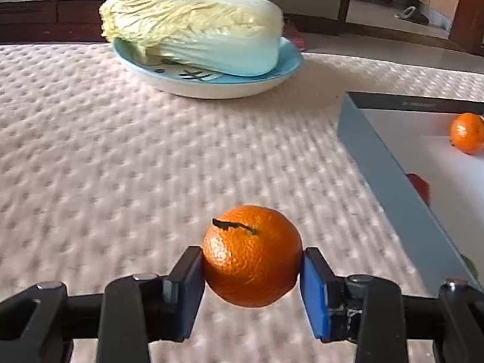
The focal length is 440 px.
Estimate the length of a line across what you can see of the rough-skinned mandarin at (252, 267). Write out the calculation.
Real size ≈ 3.6 cm
Endpoints: (252, 205), (252, 307)
Size in pixels = 307 − 205 = 102 px
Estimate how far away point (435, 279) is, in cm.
23.9
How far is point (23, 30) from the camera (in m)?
1.614
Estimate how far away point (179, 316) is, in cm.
10.4
